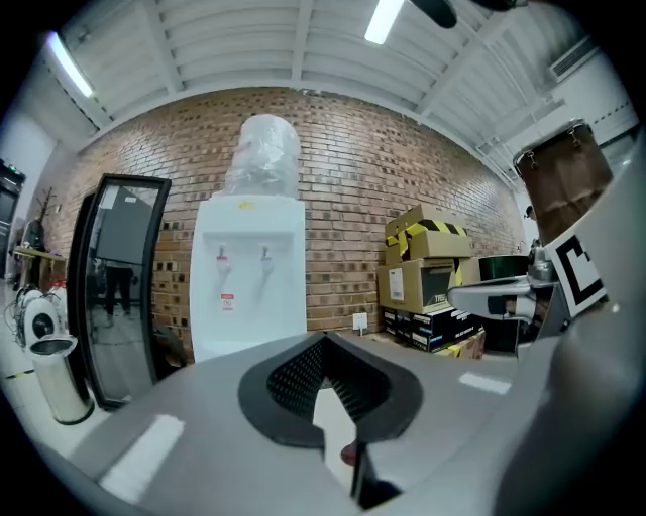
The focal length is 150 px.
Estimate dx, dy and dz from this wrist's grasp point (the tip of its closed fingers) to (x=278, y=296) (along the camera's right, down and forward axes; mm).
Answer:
(-119, 46, 266)

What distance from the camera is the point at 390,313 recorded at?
0.761 meters

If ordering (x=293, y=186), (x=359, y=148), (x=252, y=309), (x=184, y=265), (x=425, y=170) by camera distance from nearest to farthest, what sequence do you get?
(x=252, y=309) < (x=293, y=186) < (x=184, y=265) < (x=359, y=148) < (x=425, y=170)

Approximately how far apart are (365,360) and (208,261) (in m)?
0.426

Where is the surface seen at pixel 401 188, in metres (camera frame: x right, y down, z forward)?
(0.600, -0.521, 1.015)

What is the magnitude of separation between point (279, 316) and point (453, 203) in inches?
68.21

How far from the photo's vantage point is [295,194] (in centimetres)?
53.9

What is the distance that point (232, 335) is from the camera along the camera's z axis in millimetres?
334

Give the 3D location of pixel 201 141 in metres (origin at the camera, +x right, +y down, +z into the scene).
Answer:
(-0.866, -0.844, 0.764)

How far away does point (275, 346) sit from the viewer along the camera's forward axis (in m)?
0.083

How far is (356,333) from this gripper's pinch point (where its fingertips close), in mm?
794

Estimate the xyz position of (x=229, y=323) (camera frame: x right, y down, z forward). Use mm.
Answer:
(-235, 167, 339)

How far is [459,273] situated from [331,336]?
0.815 metres

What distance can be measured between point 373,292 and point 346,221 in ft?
1.477

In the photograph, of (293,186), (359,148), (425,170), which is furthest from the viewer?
(425,170)

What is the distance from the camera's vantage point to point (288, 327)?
36.3 cm

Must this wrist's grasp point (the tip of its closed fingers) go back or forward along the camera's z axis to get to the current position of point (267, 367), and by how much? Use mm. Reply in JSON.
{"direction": "back", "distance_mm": 51}

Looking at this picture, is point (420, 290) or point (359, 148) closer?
point (420, 290)

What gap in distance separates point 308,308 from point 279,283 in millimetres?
432

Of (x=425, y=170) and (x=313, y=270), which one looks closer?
(x=313, y=270)

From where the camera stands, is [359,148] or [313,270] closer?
[313,270]

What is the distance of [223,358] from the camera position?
2.48 inches

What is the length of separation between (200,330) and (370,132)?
64.93 inches

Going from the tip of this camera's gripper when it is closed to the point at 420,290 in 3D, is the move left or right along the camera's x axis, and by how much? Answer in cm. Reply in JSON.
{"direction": "right", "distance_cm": 38.2}

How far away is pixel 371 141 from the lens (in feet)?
3.419

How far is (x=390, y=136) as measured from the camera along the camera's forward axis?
1.109 m

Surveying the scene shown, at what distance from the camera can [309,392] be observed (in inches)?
3.19
